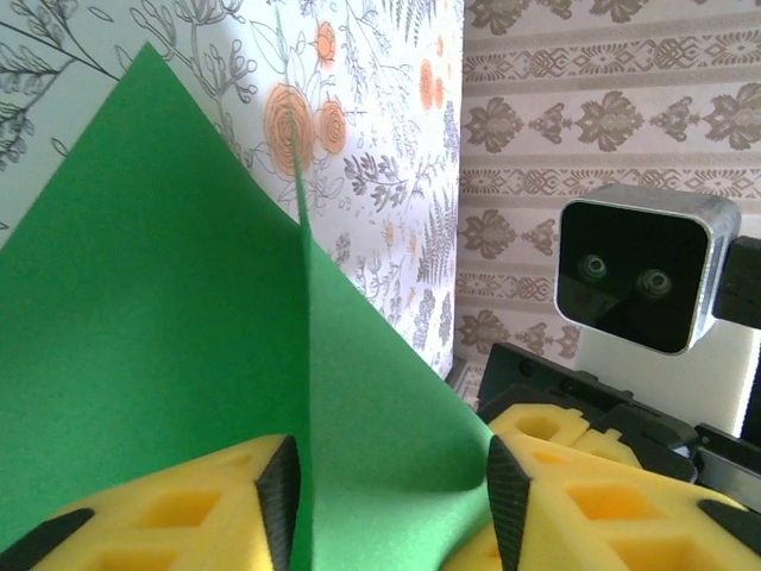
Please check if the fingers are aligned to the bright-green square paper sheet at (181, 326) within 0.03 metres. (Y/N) N
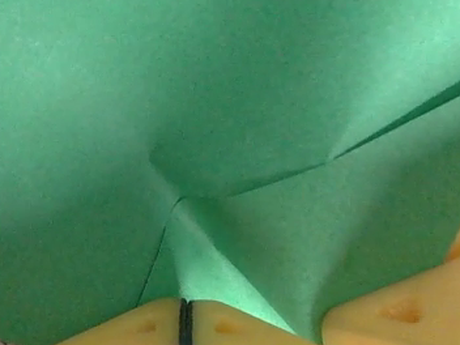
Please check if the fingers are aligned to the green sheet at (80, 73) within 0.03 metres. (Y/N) N
